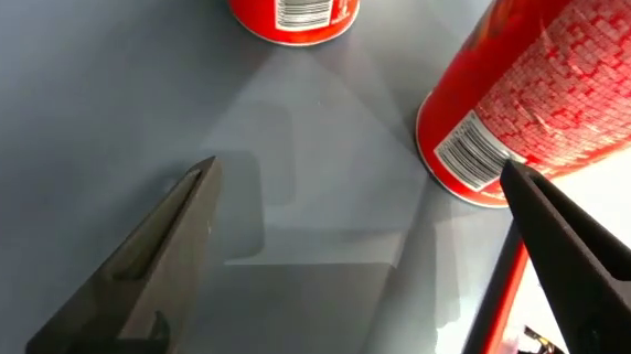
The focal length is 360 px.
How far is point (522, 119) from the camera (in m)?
0.106
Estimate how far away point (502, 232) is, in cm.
15.6
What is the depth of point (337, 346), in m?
0.133
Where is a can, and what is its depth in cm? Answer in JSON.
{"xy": [297, 13], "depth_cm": 15.6}
